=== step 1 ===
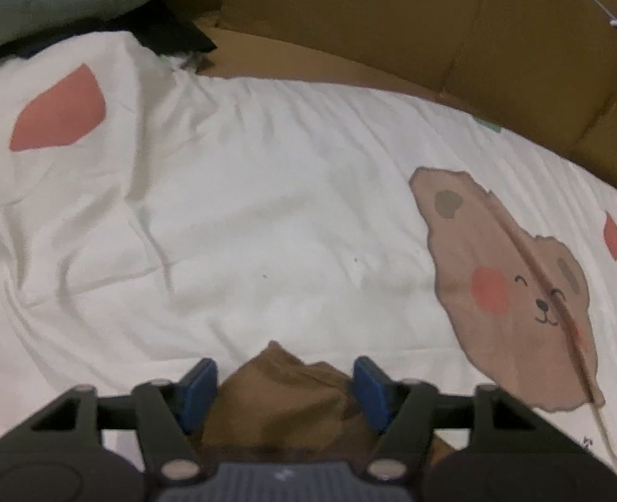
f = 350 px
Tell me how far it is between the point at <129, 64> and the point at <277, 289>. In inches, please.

roughly 8.0 inches

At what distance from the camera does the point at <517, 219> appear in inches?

Approximately 9.9 inches.

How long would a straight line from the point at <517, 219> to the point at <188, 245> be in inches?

Around 9.7 inches.

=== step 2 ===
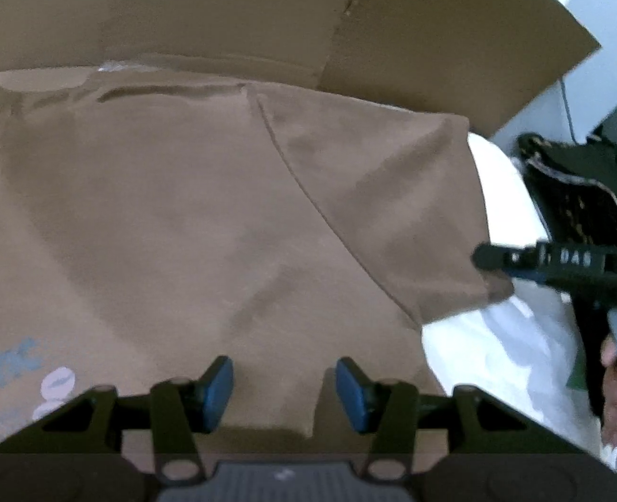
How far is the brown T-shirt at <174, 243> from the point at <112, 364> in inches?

Roughly 2.9 inches in a straight line.

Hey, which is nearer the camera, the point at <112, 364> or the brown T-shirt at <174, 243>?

Should be the point at <112, 364>.

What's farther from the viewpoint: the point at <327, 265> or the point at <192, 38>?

The farther one is the point at <192, 38>.

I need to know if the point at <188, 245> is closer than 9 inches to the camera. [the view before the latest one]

yes

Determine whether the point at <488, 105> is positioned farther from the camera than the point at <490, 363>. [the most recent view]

yes

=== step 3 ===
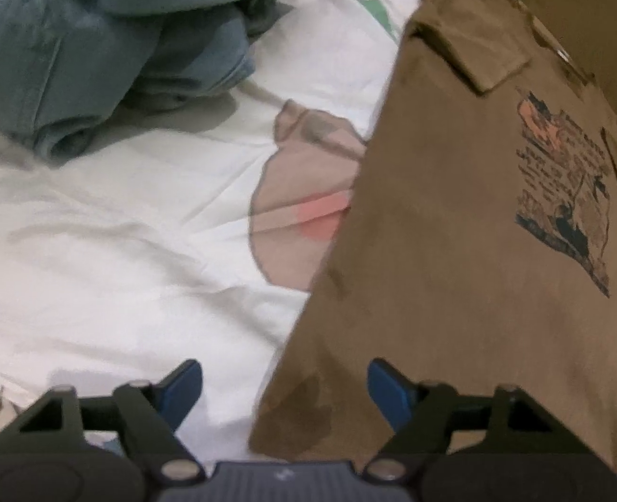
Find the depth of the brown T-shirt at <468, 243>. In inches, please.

I'd say 10.2 inches.

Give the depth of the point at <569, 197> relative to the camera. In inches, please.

The point at <569, 197> sits about 12.5 inches away.

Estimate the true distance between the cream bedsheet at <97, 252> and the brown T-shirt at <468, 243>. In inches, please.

Somewhere around 10.4 inches.

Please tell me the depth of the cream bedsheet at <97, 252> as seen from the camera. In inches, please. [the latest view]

Around 7.2 inches.

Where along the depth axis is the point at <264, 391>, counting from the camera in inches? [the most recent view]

It's about 7.5 inches away.

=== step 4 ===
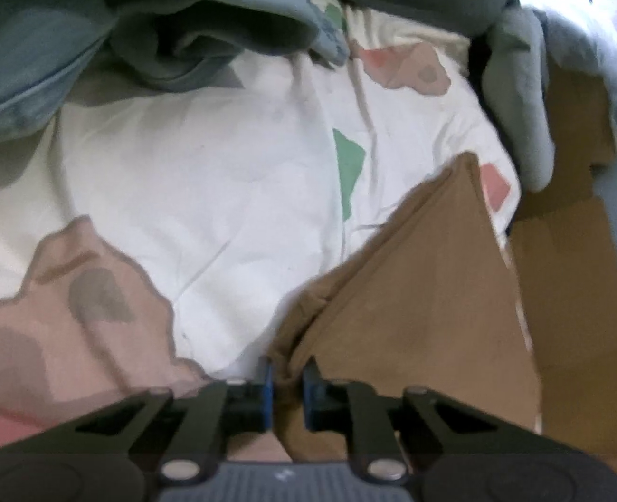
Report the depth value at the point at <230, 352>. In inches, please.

About 5.9 inches.

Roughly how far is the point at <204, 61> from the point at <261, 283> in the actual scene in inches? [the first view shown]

Roughly 10.6 inches in a straight line.

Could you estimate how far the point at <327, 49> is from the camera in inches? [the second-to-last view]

10.6 inches, roughly.

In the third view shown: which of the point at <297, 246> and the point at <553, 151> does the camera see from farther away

The point at <553, 151> is the farther one.

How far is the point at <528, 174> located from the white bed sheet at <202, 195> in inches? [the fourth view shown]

They're about 18.1 inches apart.

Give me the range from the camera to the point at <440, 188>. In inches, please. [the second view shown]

10.9 inches.

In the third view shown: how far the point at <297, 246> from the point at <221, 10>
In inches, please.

Looks like 6.2 inches.

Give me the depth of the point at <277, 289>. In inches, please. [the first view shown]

Somewhere near 6.9 inches.

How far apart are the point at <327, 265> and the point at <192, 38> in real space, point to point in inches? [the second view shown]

approx 9.3 inches

